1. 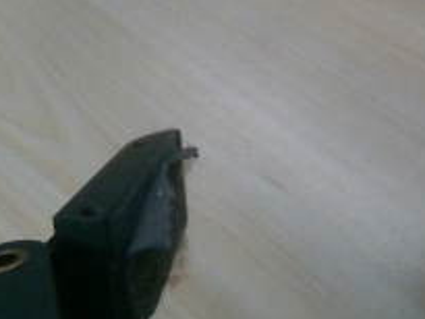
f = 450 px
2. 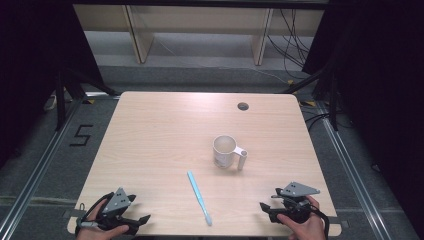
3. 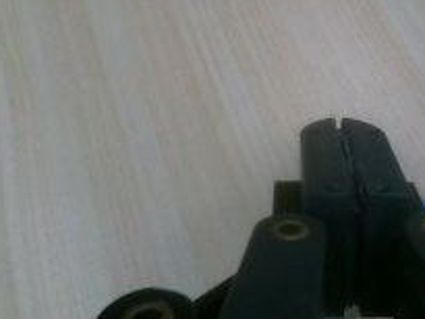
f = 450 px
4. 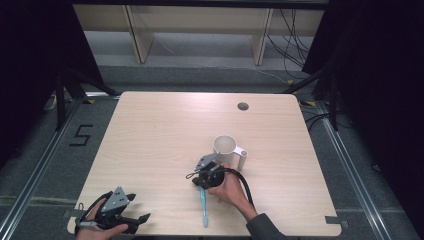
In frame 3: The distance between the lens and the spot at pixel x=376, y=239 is 7.3 centimeters.
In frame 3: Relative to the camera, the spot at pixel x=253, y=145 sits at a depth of 11.8 centimeters.
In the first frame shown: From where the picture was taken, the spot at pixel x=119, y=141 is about 16.4 centimeters away.
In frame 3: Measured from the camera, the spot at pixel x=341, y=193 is 7.5 centimeters away.
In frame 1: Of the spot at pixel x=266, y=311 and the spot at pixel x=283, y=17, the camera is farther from the spot at pixel x=283, y=17.
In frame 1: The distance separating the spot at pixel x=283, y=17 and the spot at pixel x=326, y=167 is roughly 6.4 centimeters.
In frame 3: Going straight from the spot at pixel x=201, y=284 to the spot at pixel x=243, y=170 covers 2.9 centimeters.
